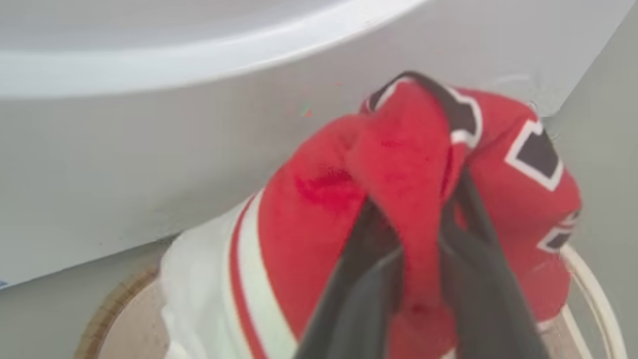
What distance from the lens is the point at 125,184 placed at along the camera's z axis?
1.222 ft

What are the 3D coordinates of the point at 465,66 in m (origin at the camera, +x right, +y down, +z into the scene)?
(0.104, -0.082, 0.335)

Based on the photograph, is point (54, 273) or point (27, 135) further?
point (54, 273)

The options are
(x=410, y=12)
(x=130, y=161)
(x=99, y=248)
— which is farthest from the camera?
(x=99, y=248)

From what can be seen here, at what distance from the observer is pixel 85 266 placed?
19.48 inches

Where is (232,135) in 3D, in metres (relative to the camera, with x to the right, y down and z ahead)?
(-0.057, -0.030, 0.347)

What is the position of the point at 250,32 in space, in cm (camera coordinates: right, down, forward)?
(-3.8, -8.3, 28.1)

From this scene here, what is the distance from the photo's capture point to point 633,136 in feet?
1.579

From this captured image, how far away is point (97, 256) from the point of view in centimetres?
47.5

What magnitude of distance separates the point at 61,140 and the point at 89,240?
158 mm

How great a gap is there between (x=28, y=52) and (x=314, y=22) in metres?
0.139

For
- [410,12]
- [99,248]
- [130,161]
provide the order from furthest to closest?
[99,248], [130,161], [410,12]

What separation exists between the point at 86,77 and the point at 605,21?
0.344 metres

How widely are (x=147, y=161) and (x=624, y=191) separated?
0.445 meters

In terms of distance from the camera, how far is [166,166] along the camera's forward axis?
1.190ft

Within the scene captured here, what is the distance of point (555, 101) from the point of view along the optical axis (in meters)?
0.434

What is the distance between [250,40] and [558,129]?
370mm

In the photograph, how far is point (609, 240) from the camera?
0.441 metres

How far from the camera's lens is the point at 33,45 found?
0.261m

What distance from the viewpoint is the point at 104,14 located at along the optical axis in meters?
0.256

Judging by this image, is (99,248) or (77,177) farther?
(99,248)

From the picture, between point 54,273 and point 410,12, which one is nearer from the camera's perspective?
point 410,12

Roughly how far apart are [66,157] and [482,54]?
10.73 inches
